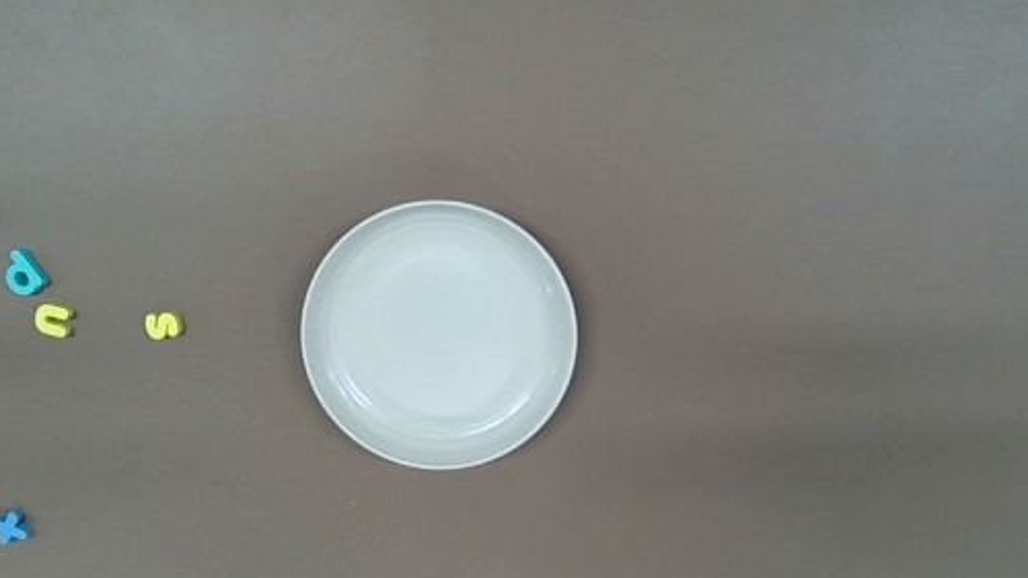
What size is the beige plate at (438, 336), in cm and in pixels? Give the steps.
True size ≈ 20.0 cm
Opposite edges: (301, 335), (578, 335)
Size in pixels = 578 - 301 = 277 px
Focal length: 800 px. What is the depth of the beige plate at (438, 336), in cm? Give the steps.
Depth = focal length · true size / size in pixels = 800 · 20.0 / 277 = 57.8 cm
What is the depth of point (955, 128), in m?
0.558
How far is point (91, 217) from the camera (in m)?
0.587
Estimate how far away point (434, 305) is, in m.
0.588
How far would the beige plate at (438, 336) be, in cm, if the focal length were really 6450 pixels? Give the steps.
Depth = focal length · true size / size in pixels = 6450 · 20.0 / 277 = 465.7 cm
